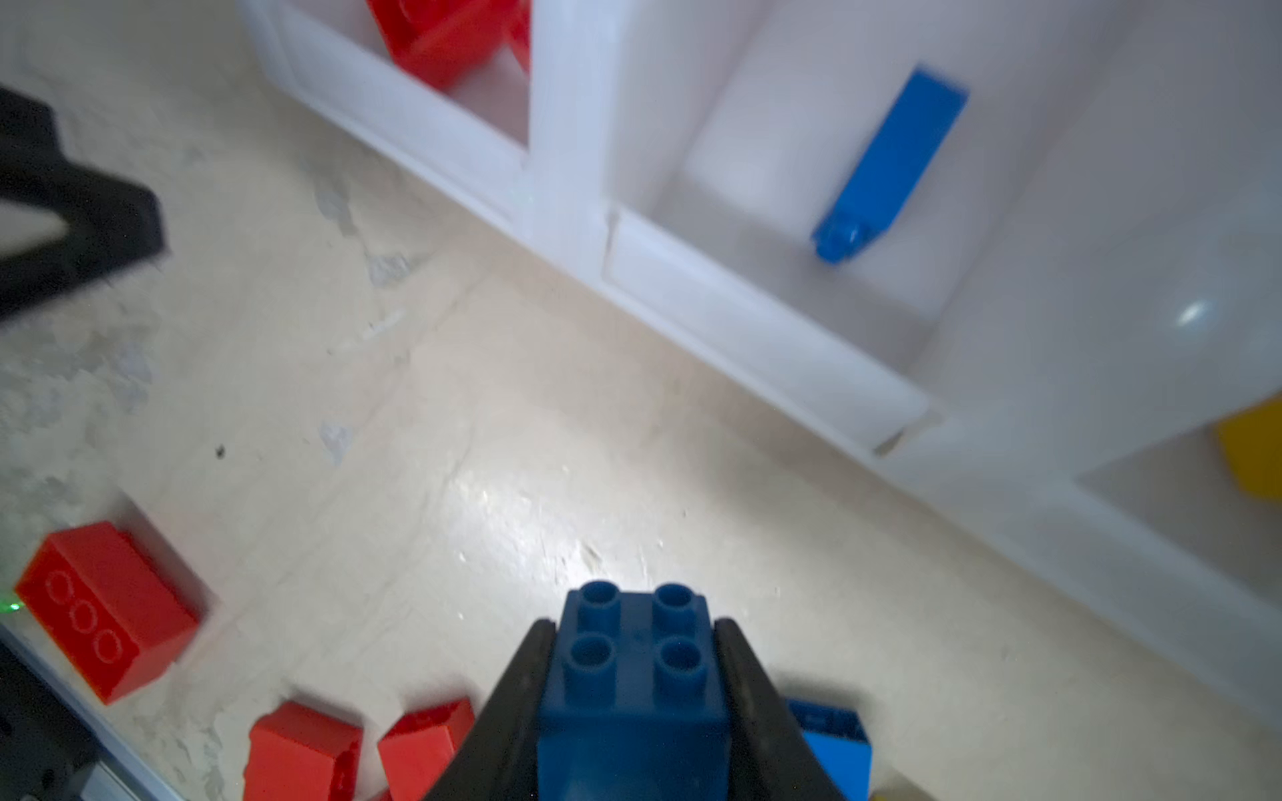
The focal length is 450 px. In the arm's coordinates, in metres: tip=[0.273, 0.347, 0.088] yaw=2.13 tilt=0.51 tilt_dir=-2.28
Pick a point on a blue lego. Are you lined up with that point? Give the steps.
Blue lego: pixel (634, 719)
Where the gripper would land: (629, 652)
Gap right in the picture ~ 0.005 m
Gap up in the picture ~ 0.003 m
Picture right, in the arm's axes = (cos(yaw), sin(yaw)) = (cos(2.13), sin(2.13)) = (-0.531, 0.848)
Picture up, in the arm's axes = (-sin(yaw), cos(yaw)) = (-0.848, -0.531)
Move = gap right * picture right + gap up * picture up = 0.005 * (-0.531, 0.848) + 0.003 * (-0.848, -0.531) = (-0.005, 0.003) m
Goal = tip + move = (0.273, 0.347) + (-0.005, 0.003) = (0.268, 0.350) m
Length of the move = sqrt((-0.005)**2 + 0.003**2) = 0.006 m
Lined up (within 0.02 m)? 0.006 < 0.02, so yes
